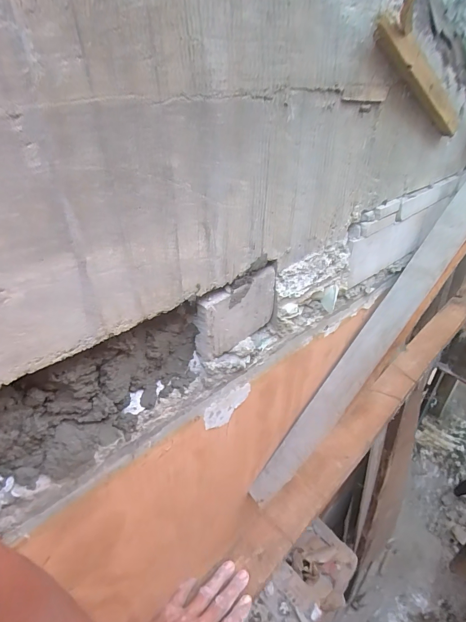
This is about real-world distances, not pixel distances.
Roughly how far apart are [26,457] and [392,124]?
1426 millimetres

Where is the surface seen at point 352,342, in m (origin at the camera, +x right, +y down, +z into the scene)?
(0.553, 0.146, 1.628)

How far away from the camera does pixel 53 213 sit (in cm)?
52.7

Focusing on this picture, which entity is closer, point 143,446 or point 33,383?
point 33,383

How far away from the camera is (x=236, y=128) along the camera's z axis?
0.70 metres

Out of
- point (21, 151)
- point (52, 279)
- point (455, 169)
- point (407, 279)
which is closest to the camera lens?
point (21, 151)

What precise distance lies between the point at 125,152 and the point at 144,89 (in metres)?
0.10

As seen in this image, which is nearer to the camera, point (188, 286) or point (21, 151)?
point (21, 151)

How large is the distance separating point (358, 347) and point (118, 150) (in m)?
1.35

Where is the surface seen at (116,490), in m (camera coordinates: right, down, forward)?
(-0.301, 0.462, 0.909)

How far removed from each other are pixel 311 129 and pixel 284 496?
820mm

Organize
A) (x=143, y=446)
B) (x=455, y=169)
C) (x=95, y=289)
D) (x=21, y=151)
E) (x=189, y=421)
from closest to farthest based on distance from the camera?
(x=21, y=151)
(x=95, y=289)
(x=143, y=446)
(x=189, y=421)
(x=455, y=169)

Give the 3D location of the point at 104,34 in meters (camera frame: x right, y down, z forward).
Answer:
(-0.173, -0.372, 0.475)

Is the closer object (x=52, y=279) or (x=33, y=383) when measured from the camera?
(x=52, y=279)

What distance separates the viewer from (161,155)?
596 mm

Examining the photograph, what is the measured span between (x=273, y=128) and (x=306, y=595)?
7.876 feet

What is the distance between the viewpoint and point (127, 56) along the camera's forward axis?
50.5 cm

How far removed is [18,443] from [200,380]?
0.45 meters

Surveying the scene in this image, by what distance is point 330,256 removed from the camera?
121.2 cm

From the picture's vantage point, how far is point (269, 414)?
56.00 inches

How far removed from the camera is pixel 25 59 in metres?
0.43

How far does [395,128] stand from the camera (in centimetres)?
123.1

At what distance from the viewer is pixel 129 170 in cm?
57.2
